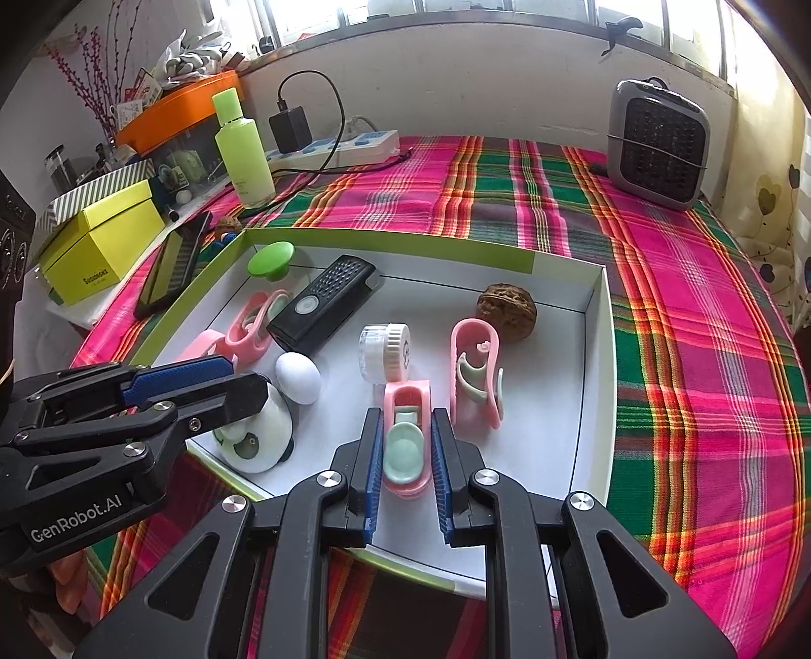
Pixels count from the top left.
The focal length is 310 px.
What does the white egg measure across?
About 21 millimetres
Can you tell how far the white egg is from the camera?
About 134 millimetres
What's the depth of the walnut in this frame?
About 139 millimetres
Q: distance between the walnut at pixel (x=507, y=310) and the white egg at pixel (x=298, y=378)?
About 100 millimetres
